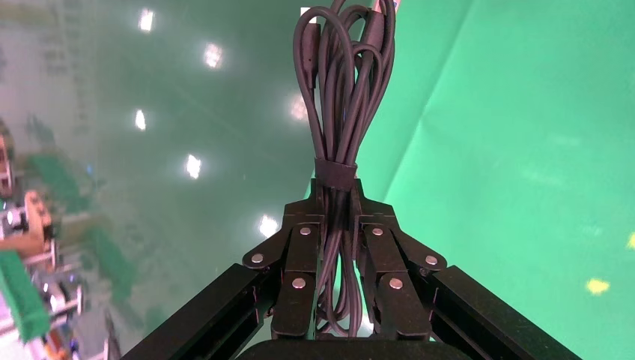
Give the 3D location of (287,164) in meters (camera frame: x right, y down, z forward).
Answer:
(-0.048, -0.030, 0.508)

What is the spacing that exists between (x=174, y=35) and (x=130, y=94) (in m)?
0.228

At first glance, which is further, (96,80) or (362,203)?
(96,80)

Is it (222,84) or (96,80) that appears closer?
(222,84)

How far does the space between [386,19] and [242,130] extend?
0.440 metres

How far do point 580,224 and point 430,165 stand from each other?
151 mm

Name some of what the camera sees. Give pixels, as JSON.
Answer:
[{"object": "data cable", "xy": [344, 90]}]

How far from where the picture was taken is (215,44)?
0.539 m

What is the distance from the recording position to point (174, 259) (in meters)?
0.804

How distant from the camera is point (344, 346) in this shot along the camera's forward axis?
0.069 m

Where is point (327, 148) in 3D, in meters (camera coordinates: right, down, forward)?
(0.004, -0.016, 0.149)

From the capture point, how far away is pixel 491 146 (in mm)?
337

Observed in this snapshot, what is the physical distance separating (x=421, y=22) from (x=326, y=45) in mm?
257

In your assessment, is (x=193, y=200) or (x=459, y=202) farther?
(x=193, y=200)

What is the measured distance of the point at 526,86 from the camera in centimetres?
30.7

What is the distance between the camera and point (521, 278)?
34.9 centimetres

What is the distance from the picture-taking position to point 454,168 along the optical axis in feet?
1.192

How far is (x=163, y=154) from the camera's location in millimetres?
715
